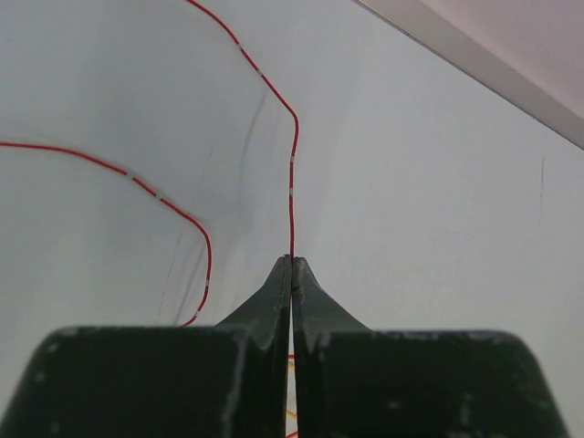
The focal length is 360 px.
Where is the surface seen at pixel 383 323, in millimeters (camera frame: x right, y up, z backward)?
(53, -61, -214)

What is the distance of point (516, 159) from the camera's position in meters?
0.251

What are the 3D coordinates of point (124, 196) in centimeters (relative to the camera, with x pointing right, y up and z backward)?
(-7.0, 1.0, -14.5)

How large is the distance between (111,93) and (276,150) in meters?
0.073

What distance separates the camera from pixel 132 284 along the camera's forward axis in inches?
5.93

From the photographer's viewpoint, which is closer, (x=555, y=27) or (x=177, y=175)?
(x=177, y=175)

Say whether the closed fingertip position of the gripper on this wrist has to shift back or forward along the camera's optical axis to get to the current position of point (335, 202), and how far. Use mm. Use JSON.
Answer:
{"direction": "forward", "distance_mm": 40}

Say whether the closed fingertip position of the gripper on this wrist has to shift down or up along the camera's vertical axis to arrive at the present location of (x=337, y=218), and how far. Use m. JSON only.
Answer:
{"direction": "up", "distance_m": 0.019}

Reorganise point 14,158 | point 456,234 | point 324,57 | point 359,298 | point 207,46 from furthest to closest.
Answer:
1. point 456,234
2. point 359,298
3. point 324,57
4. point 207,46
5. point 14,158

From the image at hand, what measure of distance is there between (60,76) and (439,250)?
8.54 inches

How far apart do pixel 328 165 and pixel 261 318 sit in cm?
11.7

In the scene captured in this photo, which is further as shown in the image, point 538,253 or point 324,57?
point 538,253

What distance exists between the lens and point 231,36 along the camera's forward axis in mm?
156

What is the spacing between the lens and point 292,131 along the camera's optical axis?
0.571 ft

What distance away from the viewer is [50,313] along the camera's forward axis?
0.139m

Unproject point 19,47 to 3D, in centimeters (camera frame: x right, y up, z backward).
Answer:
(-9.8, 6.2, -12.6)

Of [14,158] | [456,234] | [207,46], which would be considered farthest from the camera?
[456,234]

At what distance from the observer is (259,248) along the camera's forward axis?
0.173 metres

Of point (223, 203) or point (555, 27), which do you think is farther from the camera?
point (555, 27)

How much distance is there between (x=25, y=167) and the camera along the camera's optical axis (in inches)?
5.12

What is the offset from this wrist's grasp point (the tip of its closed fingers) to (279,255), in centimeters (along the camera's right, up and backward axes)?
(-0.6, 0.1, -2.9)

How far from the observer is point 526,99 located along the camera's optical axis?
249 millimetres

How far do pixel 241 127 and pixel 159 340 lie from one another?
14.1 centimetres

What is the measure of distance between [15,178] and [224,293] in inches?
3.69

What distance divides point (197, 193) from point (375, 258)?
10.7 centimetres

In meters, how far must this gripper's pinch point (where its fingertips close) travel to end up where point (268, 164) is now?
0.051

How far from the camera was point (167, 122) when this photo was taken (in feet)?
0.489
